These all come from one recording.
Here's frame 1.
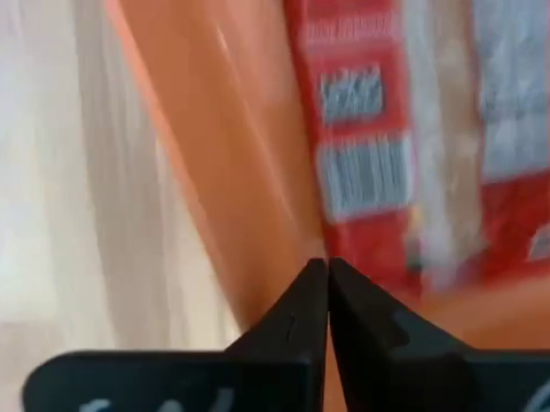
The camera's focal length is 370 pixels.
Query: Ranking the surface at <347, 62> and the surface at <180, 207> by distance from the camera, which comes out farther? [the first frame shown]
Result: the surface at <180, 207>
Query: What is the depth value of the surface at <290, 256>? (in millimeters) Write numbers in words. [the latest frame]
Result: one hundred fifty-three millimetres
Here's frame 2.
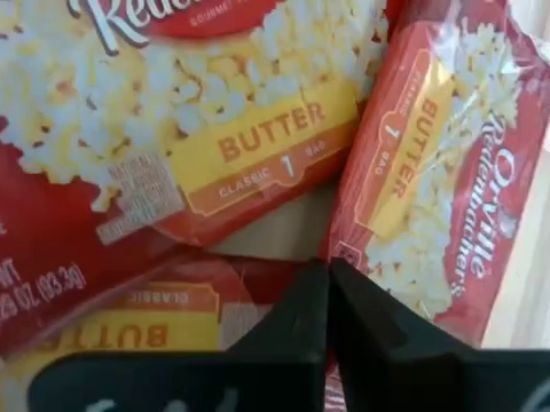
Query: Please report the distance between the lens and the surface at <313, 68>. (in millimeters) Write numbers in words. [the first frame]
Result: one hundred forty-one millimetres
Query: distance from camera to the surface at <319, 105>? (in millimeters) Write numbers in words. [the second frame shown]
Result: one hundred sixteen millimetres
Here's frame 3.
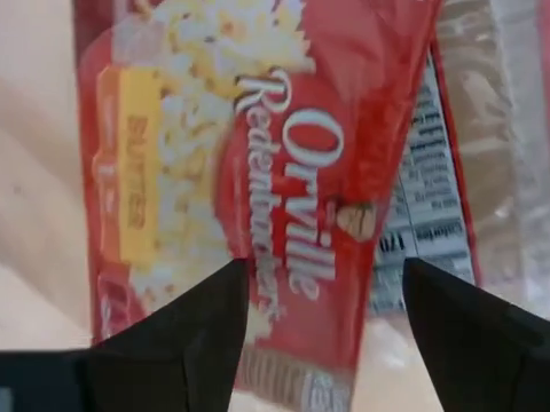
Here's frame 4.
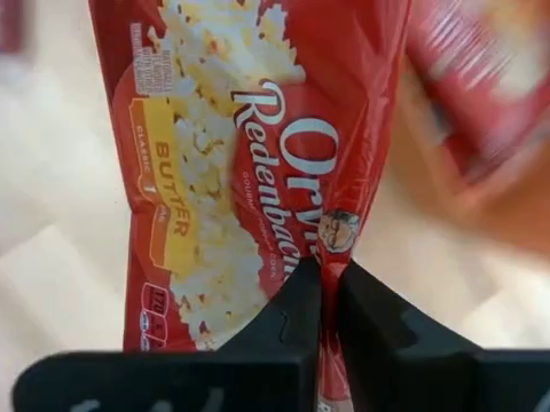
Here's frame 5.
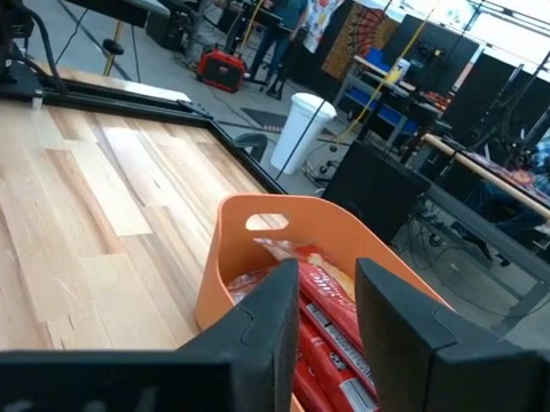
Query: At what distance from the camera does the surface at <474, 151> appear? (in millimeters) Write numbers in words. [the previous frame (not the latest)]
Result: two hundred forty-one millimetres
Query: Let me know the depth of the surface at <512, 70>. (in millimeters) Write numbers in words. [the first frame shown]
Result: one hundred fifty-four millimetres
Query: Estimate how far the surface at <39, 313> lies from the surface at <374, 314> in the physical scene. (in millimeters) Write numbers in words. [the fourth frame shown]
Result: two hundred twenty-one millimetres
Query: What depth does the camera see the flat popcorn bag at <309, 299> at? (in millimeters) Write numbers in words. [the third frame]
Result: one hundred seven millimetres
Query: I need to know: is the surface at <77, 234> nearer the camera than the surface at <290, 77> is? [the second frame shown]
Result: yep
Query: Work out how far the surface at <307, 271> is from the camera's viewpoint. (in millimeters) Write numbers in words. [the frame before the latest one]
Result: ninety-three millimetres
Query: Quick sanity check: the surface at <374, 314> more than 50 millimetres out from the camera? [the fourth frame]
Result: yep
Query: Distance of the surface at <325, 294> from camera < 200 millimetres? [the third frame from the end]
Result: yep
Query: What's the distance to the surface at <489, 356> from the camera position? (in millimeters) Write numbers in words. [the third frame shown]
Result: sixty-five millimetres
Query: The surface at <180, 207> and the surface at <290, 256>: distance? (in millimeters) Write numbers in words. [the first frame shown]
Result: fifty-three millimetres
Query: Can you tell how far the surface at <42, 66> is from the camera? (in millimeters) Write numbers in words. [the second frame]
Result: eighty-seven millimetres
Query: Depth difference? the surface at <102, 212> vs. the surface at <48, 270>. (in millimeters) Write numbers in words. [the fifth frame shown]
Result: ninety-seven millimetres
